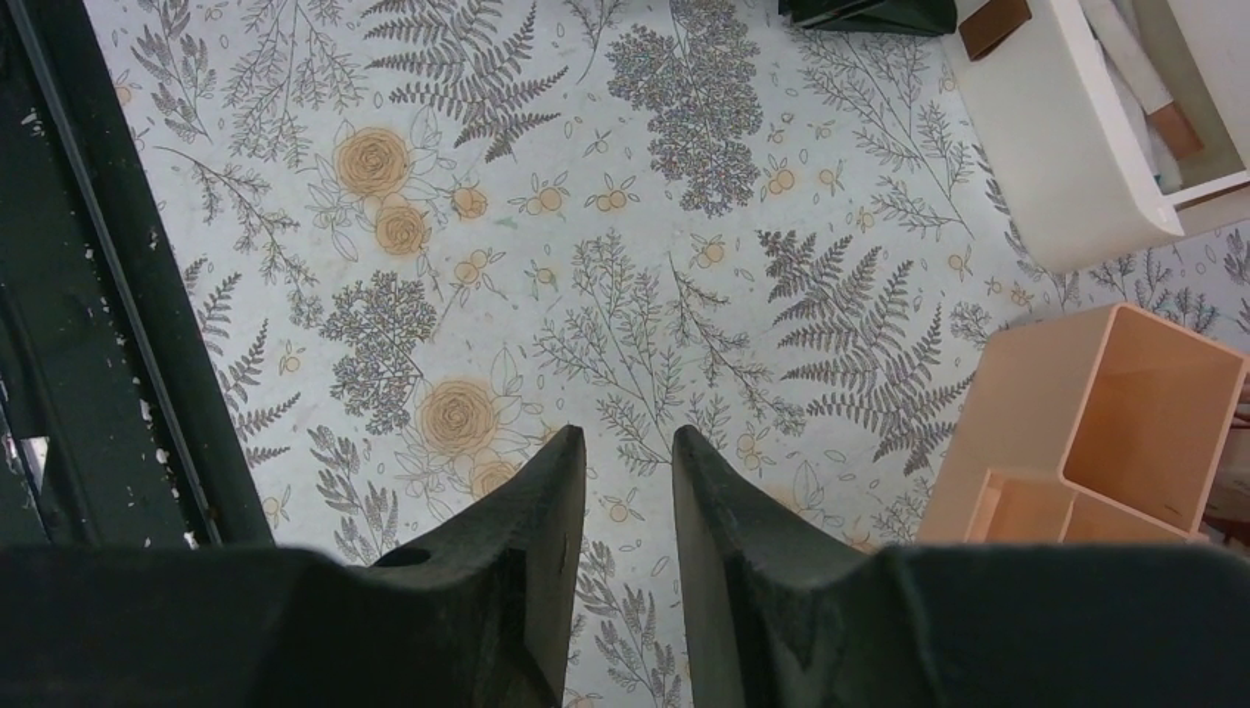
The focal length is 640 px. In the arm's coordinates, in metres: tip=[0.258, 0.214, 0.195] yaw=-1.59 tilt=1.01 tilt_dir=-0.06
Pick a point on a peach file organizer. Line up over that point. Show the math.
Peach file organizer: at (1113, 428)
Going straight down, the gripper lands at: (609, 442)
Error right in the image ≈ 0.252 m
Error up in the image ≈ 0.006 m
Image right, in the arm's axes = (cos(yaw), sin(yaw)) = (cos(-1.59), sin(-1.59)) = (-0.019, -1.000)
Image up, in the arm's axes = (-sin(yaw), cos(yaw)) = (1.000, -0.019)
Move = error right × image right + error up × image up = 0.252 × (-0.019, -1.000) + 0.006 × (1.000, -0.019) = (0.001, -0.252) m
Goal = tip + move = (0.258, 0.214) + (0.001, -0.252) = (0.259, -0.038) m
Distance to move = √(0.001² + (-0.252)²) = 0.252 m
Lined up before the move (within 0.02 m)? 0.252 ≥ 0.02, so no
